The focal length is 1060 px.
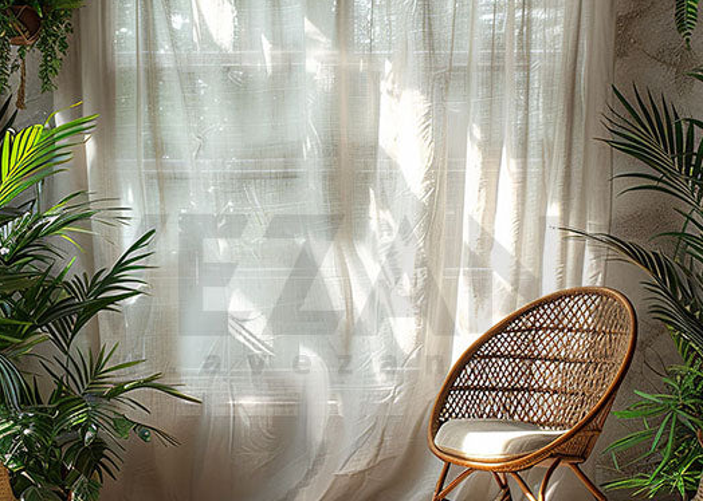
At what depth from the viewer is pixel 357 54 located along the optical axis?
4365mm

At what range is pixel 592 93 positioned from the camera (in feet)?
14.2

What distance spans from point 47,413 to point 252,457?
934 mm

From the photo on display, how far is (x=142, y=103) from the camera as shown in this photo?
4295 mm

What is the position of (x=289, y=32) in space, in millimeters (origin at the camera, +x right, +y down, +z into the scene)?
(-254, -885, 4361)

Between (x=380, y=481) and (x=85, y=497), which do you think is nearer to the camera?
(x=85, y=497)

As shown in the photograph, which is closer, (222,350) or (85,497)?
(85,497)

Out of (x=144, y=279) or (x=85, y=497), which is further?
(x=144, y=279)

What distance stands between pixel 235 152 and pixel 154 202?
1.26 feet

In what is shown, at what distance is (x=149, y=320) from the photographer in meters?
4.26

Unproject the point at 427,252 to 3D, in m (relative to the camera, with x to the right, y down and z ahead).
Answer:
(0.31, 0.01, 4.33)

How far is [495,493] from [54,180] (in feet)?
7.26

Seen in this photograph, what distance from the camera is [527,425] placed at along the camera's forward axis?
11.9 feet

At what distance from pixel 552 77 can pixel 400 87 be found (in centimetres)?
62

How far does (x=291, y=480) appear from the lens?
4267 millimetres

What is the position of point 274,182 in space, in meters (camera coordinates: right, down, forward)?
(-0.31, -0.27, 4.33)

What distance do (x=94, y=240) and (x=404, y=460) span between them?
154 cm

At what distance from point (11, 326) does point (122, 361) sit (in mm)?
771

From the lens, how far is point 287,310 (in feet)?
14.1

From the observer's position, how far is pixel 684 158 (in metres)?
3.79

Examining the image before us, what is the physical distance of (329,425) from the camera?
4.29 meters
